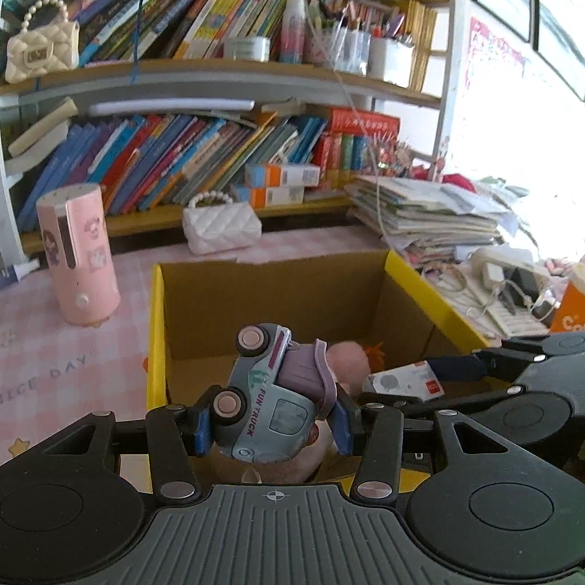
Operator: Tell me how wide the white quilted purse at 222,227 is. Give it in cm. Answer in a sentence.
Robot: For the white quilted purse at 222,227, the width is 12.6 centimeters.
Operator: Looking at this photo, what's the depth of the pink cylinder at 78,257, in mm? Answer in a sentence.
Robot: Measured from the camera, the pink cylinder at 78,257 is 329 millimeters away.
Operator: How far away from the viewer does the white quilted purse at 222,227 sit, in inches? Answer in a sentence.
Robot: The depth of the white quilted purse at 222,227 is 21.0 inches.
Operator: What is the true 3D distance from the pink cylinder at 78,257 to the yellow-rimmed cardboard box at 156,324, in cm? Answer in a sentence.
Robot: The segment joining the pink cylinder at 78,257 and the yellow-rimmed cardboard box at 156,324 has a length of 19.1 centimeters.
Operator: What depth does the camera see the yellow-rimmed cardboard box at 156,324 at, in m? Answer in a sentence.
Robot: Seen from the camera, the yellow-rimmed cardboard box at 156,324 lies at a depth of 0.223 meters.
